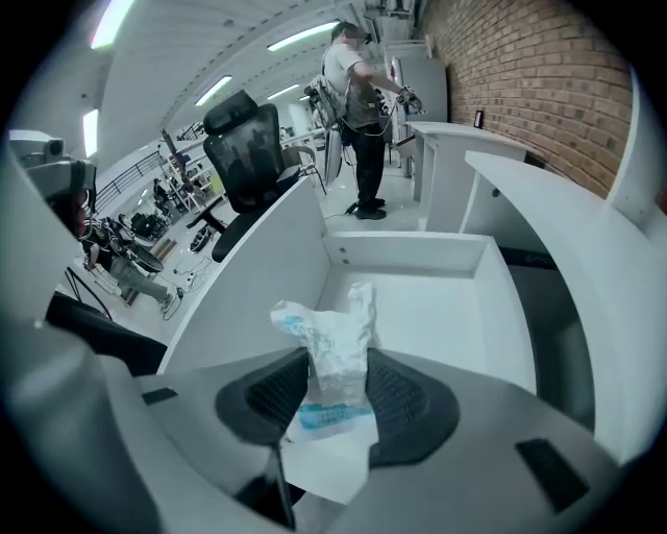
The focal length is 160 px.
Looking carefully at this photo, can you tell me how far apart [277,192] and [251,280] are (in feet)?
3.188

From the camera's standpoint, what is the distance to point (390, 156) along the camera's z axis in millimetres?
2325

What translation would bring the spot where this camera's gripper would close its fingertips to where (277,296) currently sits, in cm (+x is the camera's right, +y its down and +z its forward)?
(-6.5, -2.0, 7.8)

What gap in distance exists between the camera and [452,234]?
0.213m

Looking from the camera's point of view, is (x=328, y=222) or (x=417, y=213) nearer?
(x=417, y=213)

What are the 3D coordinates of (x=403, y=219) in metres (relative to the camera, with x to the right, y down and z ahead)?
(0.589, -0.445, 1.286)

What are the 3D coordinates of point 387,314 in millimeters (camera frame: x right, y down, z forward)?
(82, 72, 244)

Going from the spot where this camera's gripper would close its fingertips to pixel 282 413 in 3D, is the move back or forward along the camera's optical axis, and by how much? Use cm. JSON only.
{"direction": "back", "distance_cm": 3.5}

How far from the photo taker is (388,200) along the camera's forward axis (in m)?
1.546

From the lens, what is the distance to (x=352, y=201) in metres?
1.679

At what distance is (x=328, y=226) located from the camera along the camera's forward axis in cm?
148.1

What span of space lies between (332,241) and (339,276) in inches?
2.84

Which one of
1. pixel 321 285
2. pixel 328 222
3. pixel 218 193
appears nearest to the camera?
pixel 321 285

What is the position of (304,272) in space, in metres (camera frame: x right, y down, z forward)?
(-0.050, 0.004, 0.243)

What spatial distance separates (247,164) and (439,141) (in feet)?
3.324

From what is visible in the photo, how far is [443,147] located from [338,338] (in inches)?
32.40

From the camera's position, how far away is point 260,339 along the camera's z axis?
0.506ft

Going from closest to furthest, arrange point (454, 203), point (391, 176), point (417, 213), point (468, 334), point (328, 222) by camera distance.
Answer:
1. point (468, 334)
2. point (454, 203)
3. point (417, 213)
4. point (328, 222)
5. point (391, 176)

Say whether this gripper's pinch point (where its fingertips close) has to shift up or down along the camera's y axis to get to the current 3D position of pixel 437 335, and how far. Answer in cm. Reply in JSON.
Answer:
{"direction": "down", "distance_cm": 4.5}

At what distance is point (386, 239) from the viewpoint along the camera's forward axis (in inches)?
9.82

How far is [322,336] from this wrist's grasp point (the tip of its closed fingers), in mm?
7

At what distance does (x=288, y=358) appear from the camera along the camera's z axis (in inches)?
3.46

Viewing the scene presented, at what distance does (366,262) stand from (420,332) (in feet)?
0.516

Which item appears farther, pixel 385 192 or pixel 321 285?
pixel 385 192

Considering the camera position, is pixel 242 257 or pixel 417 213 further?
pixel 417 213

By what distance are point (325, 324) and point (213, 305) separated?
92 mm

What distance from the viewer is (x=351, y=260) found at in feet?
1.021
